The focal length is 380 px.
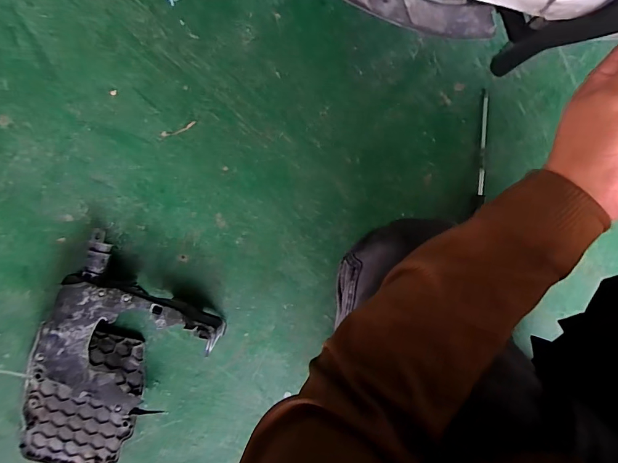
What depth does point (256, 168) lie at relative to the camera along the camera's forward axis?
2.384ft

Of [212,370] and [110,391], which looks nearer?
[110,391]

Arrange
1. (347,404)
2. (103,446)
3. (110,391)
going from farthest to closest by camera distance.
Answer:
1. (103,446)
2. (110,391)
3. (347,404)

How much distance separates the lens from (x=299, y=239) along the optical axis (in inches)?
28.84

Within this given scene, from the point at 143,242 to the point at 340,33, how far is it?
1.773 feet

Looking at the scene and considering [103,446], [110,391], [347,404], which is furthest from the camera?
[103,446]

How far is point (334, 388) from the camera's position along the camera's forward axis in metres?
0.297

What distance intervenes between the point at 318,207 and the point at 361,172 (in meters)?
0.107

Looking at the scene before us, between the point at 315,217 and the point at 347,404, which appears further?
the point at 315,217

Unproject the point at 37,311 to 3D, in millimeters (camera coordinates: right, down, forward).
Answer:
(-513, 152, 722)

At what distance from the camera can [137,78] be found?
73.2cm

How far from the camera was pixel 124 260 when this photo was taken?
2.415 feet

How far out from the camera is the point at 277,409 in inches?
11.89

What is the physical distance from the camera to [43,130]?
73.0cm

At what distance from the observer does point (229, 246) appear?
739 mm

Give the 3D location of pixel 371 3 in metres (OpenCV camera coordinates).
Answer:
(0.083, -0.300, 0.503)

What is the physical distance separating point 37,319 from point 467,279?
796mm

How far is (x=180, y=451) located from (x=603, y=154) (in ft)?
2.820

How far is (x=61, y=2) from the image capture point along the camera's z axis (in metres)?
0.727

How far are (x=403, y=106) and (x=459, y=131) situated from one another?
0.115 m

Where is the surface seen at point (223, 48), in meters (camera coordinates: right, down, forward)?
(-0.159, -0.341, 0.720)

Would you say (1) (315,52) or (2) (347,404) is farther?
(1) (315,52)

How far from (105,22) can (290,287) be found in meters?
0.609
